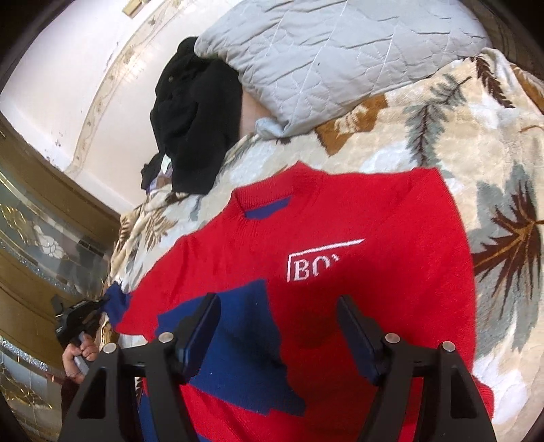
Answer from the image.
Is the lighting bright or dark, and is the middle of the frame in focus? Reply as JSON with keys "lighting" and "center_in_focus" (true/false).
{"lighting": "bright", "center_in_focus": true}
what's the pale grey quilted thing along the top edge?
a quilted pillow or blanket
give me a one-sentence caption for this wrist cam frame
A red and blue garment lies on leaf-patterned fabric in front of black gripper fingers.
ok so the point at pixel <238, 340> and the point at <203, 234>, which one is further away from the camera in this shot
From the camera's viewpoint, the farther of the point at pixel <238, 340> and the point at <203, 234> is the point at <203, 234>.
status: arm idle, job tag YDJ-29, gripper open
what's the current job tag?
YDJ-29
